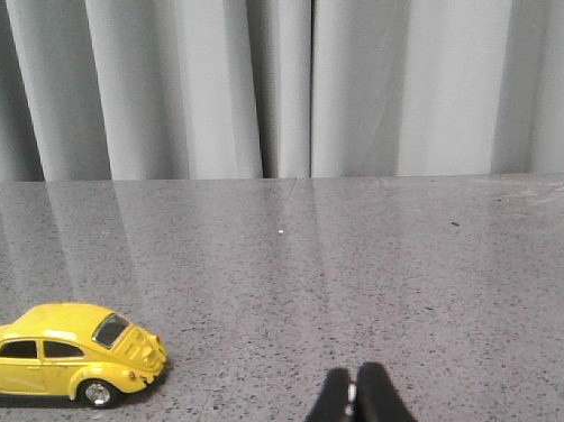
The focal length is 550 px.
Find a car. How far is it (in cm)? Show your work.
Location: (71, 364)
Edge pixels: (76, 400), (88, 303)
Size in the image = √((88 − 76)² + (400 − 303)²) = 98 px
Actual size ≈ 5.0 cm
Depth = focal length × actual size ÷ size in the image = 550 × 5.0 ÷ 98 = 28.1 cm
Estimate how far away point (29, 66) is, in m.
0.652
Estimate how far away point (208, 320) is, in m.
0.352
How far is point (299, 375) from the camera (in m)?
0.294
